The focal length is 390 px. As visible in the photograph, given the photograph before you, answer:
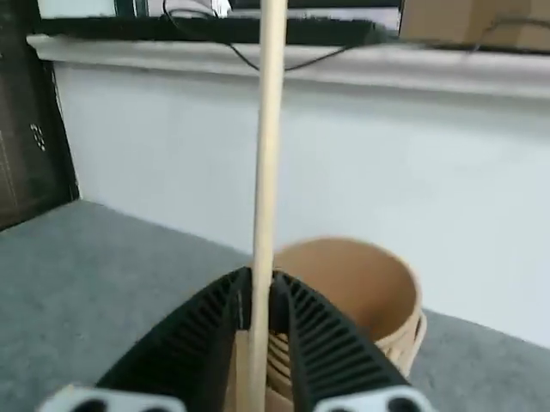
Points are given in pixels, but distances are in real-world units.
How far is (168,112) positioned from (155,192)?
0.132 metres

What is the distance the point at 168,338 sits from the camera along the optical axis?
0.092 meters

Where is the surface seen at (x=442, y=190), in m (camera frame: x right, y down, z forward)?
(0.149, -0.016, 0.369)

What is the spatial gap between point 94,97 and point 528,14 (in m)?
0.538

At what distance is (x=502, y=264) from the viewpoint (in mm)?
367

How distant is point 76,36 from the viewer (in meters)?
0.491

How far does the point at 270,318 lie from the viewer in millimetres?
124

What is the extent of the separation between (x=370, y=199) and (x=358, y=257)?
22.3cm

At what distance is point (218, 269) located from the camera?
1.614 feet

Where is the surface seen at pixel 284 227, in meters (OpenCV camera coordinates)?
(-0.001, 0.026, 0.479)

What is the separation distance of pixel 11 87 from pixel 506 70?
0.621 m

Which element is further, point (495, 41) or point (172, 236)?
point (172, 236)

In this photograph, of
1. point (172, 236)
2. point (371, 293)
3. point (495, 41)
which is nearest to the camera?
point (371, 293)

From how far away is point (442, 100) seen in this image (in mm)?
340

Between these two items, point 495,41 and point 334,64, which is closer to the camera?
point 495,41

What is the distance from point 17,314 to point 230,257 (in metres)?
0.242

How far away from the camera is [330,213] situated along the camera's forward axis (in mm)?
439

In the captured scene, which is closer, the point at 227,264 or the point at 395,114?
the point at 395,114

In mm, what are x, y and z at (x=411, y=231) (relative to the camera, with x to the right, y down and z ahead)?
(129, 26, 399)

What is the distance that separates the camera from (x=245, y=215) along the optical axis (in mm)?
505

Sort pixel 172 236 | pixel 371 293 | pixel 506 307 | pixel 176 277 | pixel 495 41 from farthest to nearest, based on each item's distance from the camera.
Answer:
pixel 172 236 → pixel 176 277 → pixel 506 307 → pixel 495 41 → pixel 371 293

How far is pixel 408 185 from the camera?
383 millimetres

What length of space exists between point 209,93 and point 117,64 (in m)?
0.132
